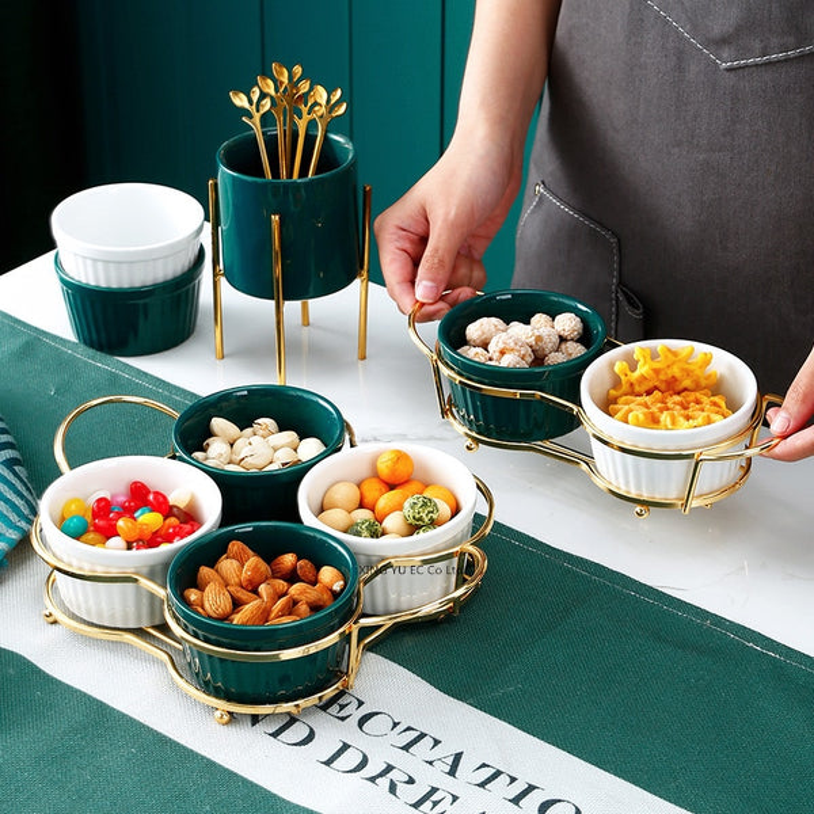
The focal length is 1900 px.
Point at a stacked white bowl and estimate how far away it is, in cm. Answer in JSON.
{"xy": [128, 234], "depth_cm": 120.5}
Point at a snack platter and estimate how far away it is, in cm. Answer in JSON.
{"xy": [254, 662], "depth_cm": 85.0}
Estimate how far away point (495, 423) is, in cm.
101.7
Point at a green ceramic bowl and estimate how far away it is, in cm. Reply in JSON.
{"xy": [265, 638], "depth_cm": 84.4}
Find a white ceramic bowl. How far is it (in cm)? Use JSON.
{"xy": [110, 560], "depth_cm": 89.4}
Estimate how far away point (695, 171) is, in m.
1.174
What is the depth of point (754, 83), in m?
1.126
